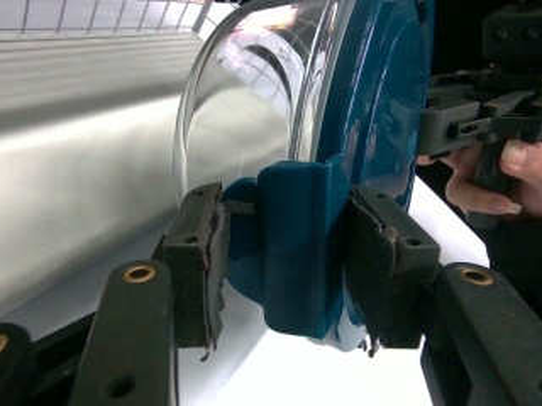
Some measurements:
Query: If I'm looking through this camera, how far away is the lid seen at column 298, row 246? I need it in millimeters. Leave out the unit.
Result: 98
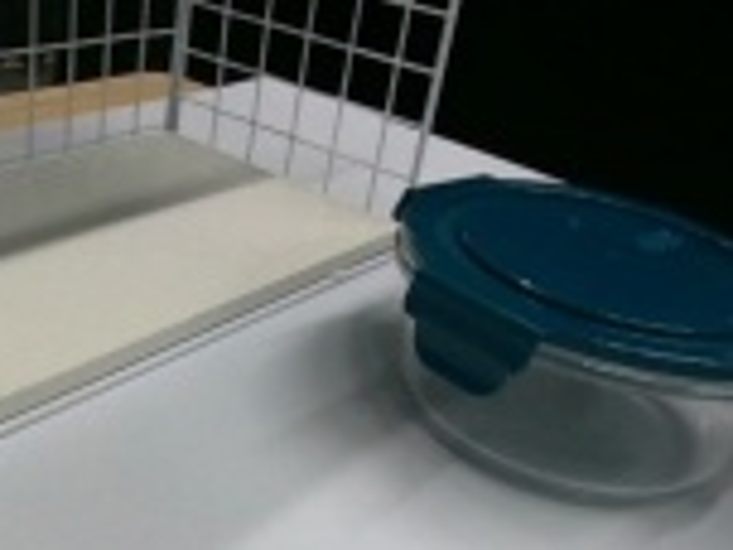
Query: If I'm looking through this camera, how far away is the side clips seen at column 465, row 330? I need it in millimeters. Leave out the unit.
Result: 337
